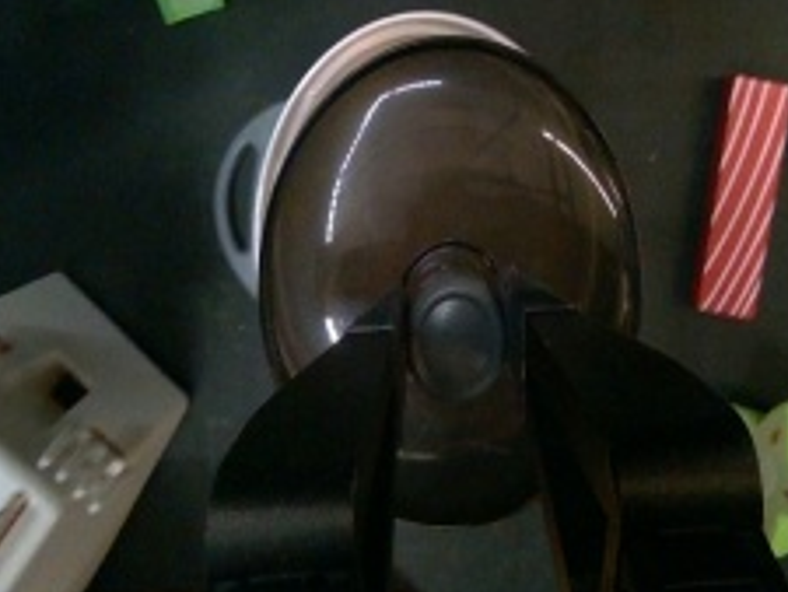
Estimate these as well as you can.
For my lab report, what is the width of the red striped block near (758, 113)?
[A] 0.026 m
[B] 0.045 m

[A]

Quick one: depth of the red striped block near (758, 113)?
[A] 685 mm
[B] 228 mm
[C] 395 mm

[B]

